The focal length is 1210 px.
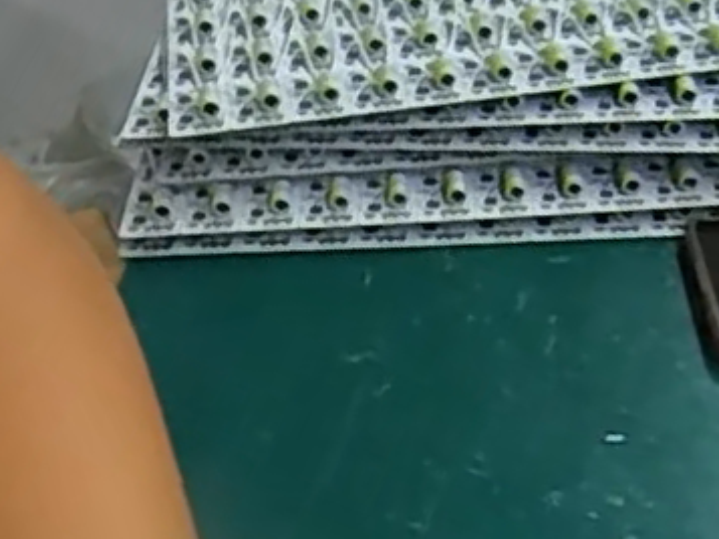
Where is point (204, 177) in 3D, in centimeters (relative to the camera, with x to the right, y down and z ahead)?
(-6.0, -3.6, 47.6)

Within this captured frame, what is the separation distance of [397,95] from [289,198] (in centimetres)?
5.8

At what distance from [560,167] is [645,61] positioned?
0.054 m

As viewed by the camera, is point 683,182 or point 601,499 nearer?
point 601,499

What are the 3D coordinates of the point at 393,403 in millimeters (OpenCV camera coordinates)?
(11, 43, 395)

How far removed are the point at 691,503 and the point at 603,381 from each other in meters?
0.057

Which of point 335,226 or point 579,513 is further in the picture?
point 335,226

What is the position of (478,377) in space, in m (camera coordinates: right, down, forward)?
(0.040, 0.036, 0.403)

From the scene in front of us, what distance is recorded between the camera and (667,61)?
1.510 feet

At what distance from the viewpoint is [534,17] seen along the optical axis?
495 millimetres

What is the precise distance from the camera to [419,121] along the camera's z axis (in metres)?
0.460

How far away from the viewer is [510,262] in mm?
453

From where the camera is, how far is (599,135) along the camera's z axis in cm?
45.7

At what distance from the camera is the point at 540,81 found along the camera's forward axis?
45.6cm

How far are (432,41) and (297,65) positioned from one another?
0.056 meters

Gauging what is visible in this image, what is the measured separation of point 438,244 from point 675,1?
0.151 meters

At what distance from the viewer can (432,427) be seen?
38.4 centimetres

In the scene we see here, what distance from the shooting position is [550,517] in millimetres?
355

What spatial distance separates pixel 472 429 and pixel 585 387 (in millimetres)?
41

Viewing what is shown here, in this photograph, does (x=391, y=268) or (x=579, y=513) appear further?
(x=391, y=268)

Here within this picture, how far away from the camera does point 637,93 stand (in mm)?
454
